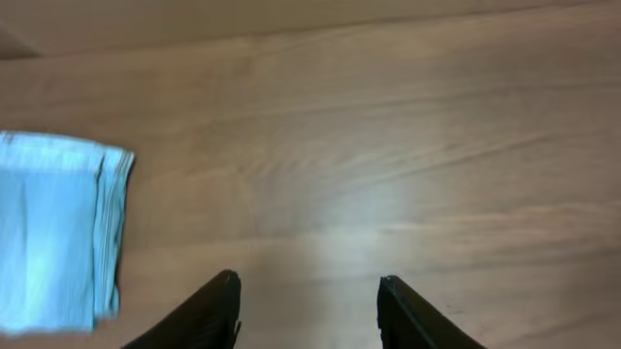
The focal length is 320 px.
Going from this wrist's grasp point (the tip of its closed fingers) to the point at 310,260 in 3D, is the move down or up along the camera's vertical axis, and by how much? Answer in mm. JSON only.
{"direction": "down", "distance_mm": 98}

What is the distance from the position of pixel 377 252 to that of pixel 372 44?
37.6 cm

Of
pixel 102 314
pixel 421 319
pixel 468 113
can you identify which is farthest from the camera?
pixel 468 113

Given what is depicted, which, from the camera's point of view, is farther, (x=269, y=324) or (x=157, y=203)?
(x=157, y=203)

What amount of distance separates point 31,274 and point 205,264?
23.0 centimetres

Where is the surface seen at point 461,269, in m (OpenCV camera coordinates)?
(0.230, 0.146, 0.484)

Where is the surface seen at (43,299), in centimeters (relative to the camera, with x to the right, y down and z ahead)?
(-37.2, 17.1, 43.2)

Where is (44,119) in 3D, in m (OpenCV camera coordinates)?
(-0.475, -0.099, 0.552)

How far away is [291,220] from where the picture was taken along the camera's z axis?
0.51 m

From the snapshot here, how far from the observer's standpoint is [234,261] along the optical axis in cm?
49.0

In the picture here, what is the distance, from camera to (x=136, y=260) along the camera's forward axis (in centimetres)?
49.1

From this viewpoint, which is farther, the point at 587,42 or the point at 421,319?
the point at 587,42

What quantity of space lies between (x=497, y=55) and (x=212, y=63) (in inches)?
20.60

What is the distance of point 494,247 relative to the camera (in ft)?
1.61

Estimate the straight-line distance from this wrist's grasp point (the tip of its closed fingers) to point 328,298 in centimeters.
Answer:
41.1

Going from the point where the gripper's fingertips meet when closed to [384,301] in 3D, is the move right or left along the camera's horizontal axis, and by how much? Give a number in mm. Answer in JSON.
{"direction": "right", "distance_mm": 22}

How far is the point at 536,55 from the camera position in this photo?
0.57 meters

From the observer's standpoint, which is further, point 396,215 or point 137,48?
point 137,48

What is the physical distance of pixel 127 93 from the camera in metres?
0.56

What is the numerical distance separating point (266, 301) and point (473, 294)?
1.030 feet

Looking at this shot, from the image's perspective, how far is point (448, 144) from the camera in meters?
0.53

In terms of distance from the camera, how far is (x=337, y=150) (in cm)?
53.3

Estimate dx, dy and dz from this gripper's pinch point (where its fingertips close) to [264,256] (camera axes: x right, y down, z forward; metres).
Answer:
(-0.073, 0.093, 0.396)

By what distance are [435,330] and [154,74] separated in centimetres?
63.6

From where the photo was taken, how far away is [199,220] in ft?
1.66

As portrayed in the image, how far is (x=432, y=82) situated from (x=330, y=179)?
0.843 ft

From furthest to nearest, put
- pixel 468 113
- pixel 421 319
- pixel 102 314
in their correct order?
pixel 468 113, pixel 102 314, pixel 421 319
